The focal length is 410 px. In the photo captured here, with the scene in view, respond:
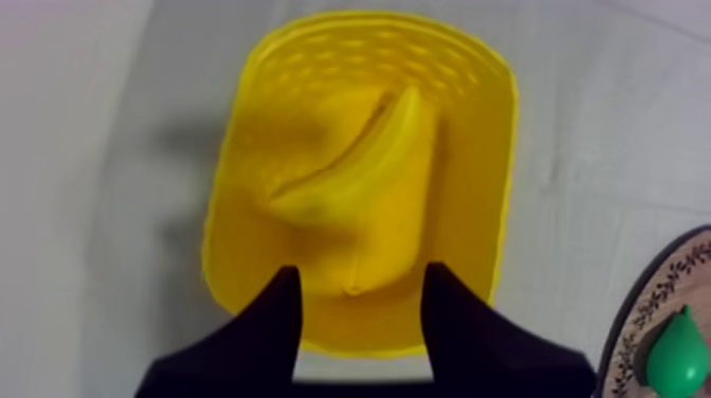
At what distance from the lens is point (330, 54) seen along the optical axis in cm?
30.8

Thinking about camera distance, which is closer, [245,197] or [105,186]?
[245,197]

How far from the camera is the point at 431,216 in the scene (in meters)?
0.35

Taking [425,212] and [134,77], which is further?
[134,77]

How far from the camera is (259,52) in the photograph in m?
0.27

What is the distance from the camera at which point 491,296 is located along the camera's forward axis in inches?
9.08

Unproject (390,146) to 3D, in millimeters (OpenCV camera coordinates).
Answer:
(32, -49, 361)

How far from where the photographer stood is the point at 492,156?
265 millimetres

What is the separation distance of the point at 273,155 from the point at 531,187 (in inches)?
9.13

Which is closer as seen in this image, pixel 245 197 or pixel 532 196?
pixel 245 197

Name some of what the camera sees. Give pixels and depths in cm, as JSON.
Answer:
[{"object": "yellow basket", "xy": [250, 159], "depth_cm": 30.4}, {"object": "banana", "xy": [370, 169], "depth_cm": 35.9}]

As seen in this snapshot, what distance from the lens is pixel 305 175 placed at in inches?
14.39

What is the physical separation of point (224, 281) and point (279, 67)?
6.34 inches

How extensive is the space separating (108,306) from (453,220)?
0.37 meters

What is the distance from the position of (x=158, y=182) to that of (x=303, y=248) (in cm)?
17.1

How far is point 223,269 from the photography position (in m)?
0.27

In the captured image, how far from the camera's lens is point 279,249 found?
1.128ft

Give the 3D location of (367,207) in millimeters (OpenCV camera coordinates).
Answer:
(11, 5, 359)
